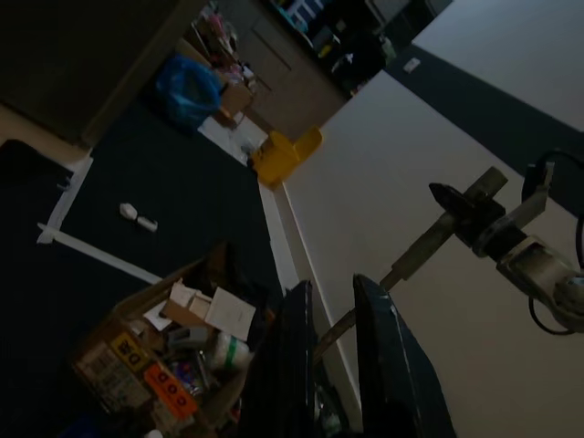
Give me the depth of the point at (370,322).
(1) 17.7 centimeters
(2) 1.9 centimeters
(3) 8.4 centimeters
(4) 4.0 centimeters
3

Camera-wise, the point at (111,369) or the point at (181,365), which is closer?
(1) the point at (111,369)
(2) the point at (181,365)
1

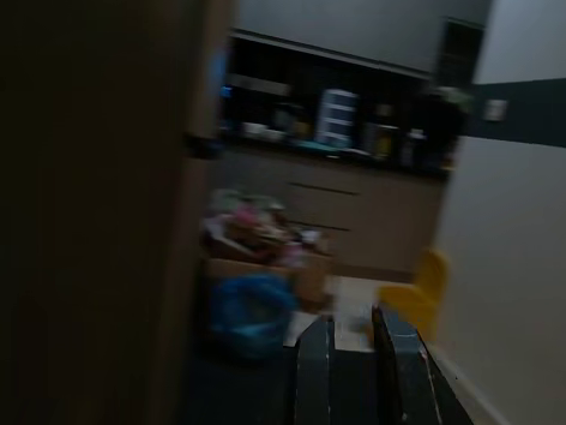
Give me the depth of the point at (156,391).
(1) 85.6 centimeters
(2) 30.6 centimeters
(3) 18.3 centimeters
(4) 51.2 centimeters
1

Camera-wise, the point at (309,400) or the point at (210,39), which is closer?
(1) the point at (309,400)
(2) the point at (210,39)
1

